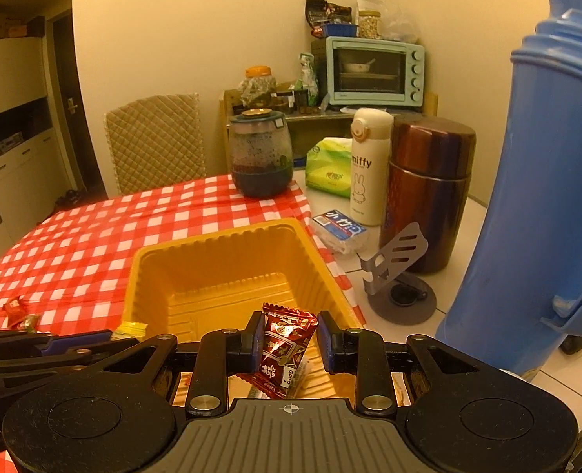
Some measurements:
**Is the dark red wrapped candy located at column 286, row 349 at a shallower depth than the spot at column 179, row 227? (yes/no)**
Yes.

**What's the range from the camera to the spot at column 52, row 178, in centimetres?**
221.8 cm.

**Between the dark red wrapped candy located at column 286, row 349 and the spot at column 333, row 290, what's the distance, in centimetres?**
15.0 cm.

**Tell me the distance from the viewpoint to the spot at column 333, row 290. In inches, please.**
10.5 in.

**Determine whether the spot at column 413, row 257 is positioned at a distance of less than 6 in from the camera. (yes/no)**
No.

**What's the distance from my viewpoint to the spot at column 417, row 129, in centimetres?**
29.8 cm.

